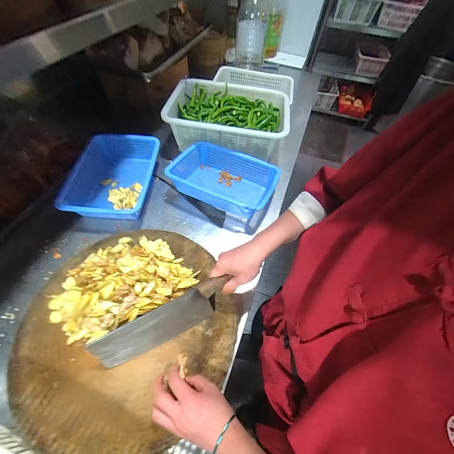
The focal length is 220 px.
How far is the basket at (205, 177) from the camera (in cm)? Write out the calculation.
Endpoints: (178, 156), (270, 199)
Actual size: about 32.6 cm
Apparent size = sqrt((270 - 178)^2 + (199 - 156)^2) = 102 px
Distance from the camera = focal length * actual size / apparent size = 220 * 32.6 / 102 = 70.3 cm
